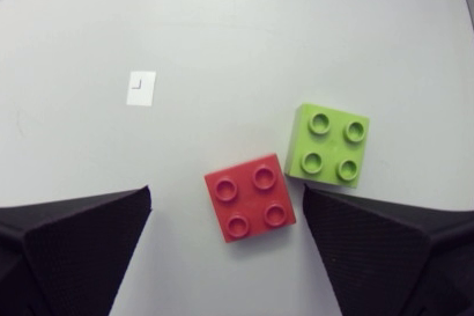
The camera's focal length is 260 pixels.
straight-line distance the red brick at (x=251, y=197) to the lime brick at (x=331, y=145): 4 cm.
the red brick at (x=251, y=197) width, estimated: 3 cm.
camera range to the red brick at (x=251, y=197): 10 cm.
